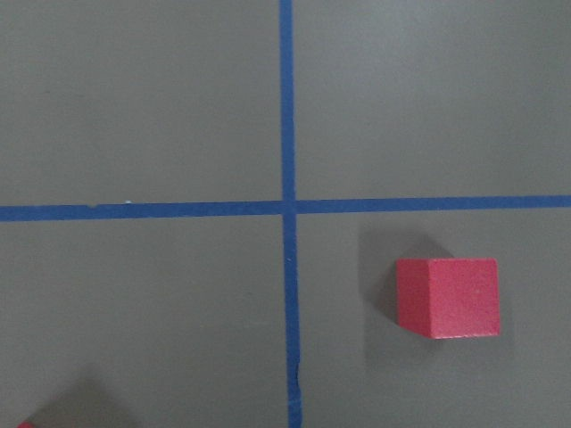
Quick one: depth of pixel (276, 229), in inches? Approx. 11.8 inches
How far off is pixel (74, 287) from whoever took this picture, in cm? Approx. 27.3 centimeters
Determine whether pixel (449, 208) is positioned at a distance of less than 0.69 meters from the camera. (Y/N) Y
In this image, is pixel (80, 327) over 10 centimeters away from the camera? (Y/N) Y
